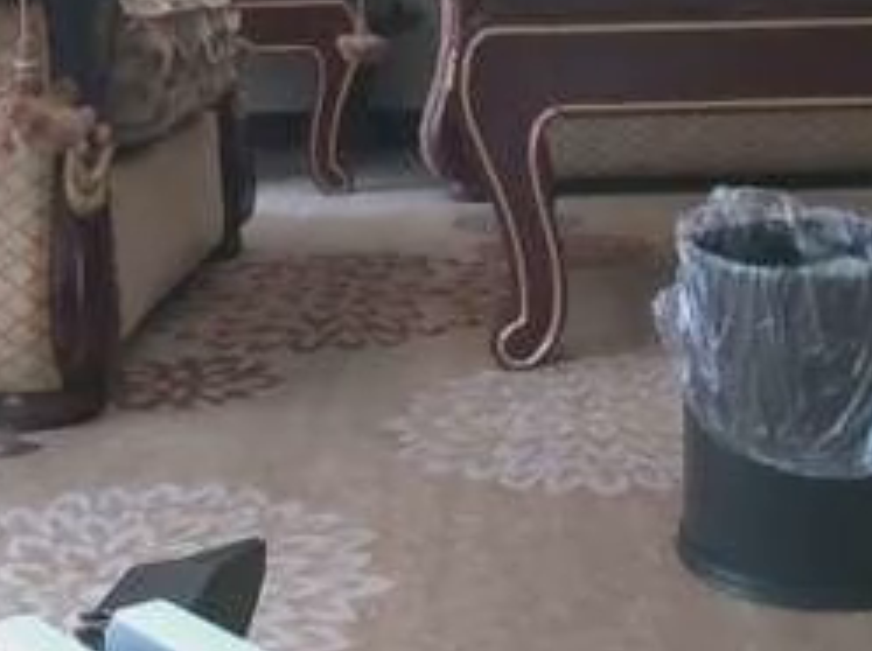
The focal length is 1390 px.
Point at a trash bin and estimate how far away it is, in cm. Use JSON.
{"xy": [810, 320], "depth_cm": 98.5}
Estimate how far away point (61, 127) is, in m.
1.266
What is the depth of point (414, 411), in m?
1.509
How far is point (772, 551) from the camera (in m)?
1.034
